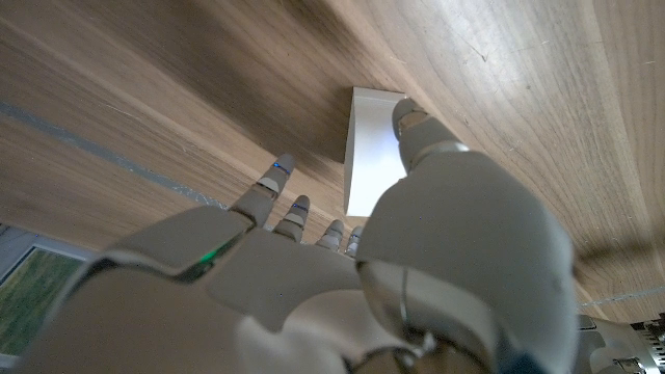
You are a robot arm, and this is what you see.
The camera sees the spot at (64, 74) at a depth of 193 mm.
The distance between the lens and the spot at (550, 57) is 179 mm.
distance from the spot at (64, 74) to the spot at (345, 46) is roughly 233 mm
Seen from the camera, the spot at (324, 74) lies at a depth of 190 mm.
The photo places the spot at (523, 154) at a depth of 242 mm.
